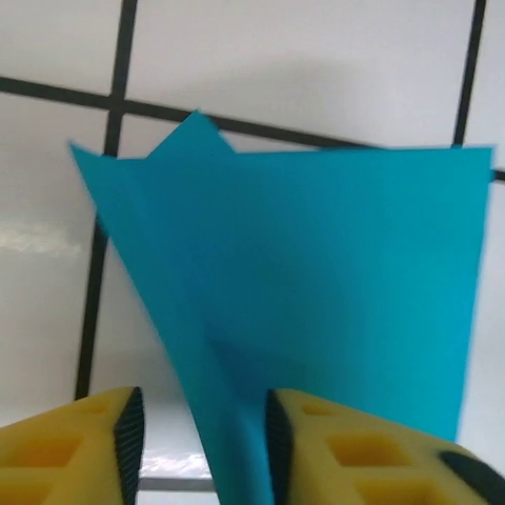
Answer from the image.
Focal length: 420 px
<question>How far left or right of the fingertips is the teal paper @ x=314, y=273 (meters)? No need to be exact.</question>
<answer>Something like 0.03 meters to the right.</answer>
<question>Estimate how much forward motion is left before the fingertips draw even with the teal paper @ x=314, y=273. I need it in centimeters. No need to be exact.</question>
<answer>Estimated 3 centimeters.</answer>
